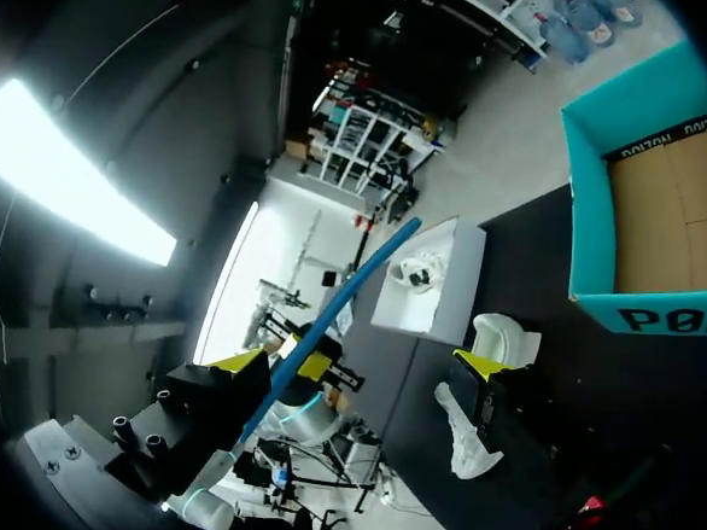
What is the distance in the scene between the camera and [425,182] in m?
3.46

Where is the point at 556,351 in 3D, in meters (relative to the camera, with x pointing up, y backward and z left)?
(-0.136, -0.285, -0.313)

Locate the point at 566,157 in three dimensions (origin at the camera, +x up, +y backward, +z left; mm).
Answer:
(680, -1082, -1335)

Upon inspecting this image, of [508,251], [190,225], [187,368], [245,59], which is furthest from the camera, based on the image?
[190,225]

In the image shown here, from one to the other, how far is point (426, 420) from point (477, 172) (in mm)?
2329

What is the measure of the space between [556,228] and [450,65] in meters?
4.60

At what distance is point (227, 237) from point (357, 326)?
434.4 cm

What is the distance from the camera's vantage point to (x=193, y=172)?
131.81 inches

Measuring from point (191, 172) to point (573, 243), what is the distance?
14.491ft

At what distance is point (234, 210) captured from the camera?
4803 millimetres

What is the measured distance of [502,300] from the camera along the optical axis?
45.4 centimetres

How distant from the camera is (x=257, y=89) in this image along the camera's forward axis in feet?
11.08

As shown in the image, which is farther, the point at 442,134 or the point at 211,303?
the point at 211,303

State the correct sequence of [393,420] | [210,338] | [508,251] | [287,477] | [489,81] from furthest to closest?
[210,338]
[489,81]
[287,477]
[393,420]
[508,251]

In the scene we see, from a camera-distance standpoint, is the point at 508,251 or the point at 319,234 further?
the point at 319,234

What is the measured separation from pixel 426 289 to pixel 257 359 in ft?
2.37

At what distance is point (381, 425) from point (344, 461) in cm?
149.2

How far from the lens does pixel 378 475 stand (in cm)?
159.9

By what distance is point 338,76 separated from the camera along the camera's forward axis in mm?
2787

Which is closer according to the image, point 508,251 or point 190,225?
point 508,251

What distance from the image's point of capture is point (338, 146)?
13.181 ft

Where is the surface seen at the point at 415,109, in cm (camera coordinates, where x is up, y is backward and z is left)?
(210.3, -292.0, -82.2)

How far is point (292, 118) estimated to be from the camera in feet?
14.68
